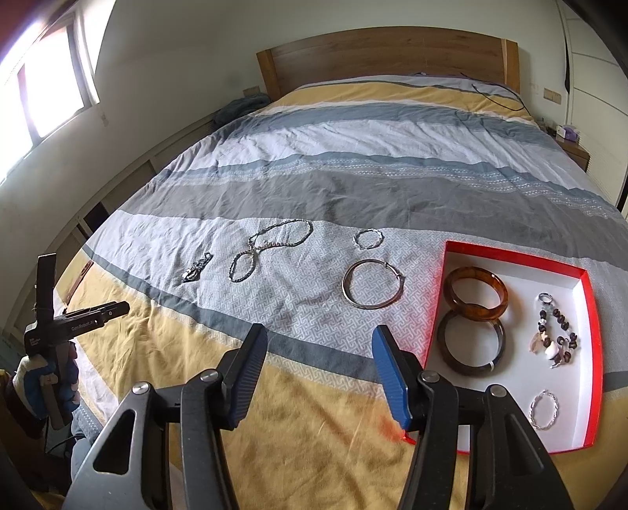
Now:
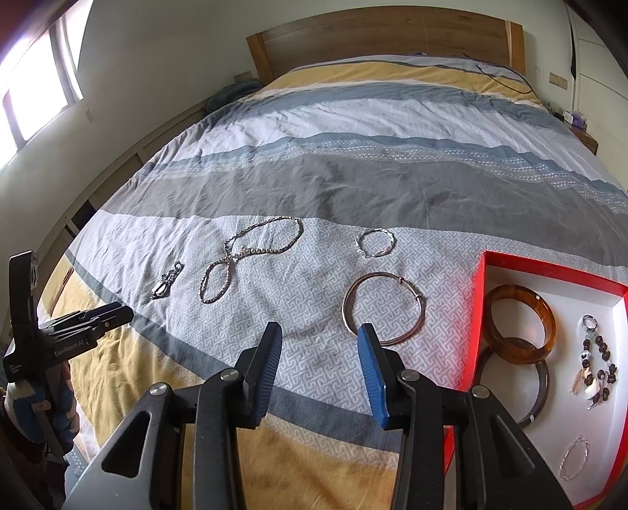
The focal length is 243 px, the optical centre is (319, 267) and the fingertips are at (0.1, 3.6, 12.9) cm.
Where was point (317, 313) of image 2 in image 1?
[324, 287]
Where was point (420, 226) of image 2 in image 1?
[402, 227]
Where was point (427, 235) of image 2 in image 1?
[407, 233]
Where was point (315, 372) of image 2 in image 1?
[322, 327]
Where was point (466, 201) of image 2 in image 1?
[441, 208]
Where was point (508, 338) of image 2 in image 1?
[468, 303]
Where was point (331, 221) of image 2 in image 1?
[334, 223]
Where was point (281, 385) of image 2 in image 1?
[296, 337]
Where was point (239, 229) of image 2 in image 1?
[260, 228]
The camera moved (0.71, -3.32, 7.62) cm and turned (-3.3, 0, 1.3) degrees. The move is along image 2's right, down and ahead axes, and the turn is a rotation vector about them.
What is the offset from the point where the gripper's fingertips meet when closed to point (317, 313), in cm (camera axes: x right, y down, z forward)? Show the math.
Same point in image 1: (324, 287)
Lens distortion: small
With the camera's turn undone = (324, 287) rotated by (3.3, 0, -1.3) degrees = (324, 273)
Parallax in y = 273 - 313 = -40 px
Pixels from centre = 273 - 267 = 6 px
Depth = (focal length * move down - pixels from centre * move ahead) / parallax = (243 * (-3.32) - 6 * 7.62) / (-40) = (-806.76 - 45.72) / (-40) = -852.48 / (-40) = 21.3 cm
Right of the camera = (x - centre x) * depth / focal length = (317 - 319) * 21.3 / 243 = -0.2 cm
Down from the camera = (y - centre y) * depth / focal length = (313 - 267) * 21.3 / 243 = 4.0 cm
From the fingertips = (right, down, depth) - fingertips = (-0.2, 4.0, 21.3) - (0.1, 3.6, 12.9) = (-0.3, 0.4, 8.4) cm
Would the fingertips close on that exact spot? no
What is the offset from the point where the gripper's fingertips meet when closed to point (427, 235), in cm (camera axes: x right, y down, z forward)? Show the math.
Same point in image 1: (407, 233)
Lens distortion: too large to triangulate
Depth by eye: about 22.8 cm
Right of the camera: about 10.9 cm
Down from the camera: about -3.2 cm
From the fingertips = (right, down, depth) - fingertips = (10.9, -3.2, 22.8) - (0.1, 3.6, 12.9) = (10.8, -6.8, 9.9) cm
Would the fingertips close on that exact spot? no
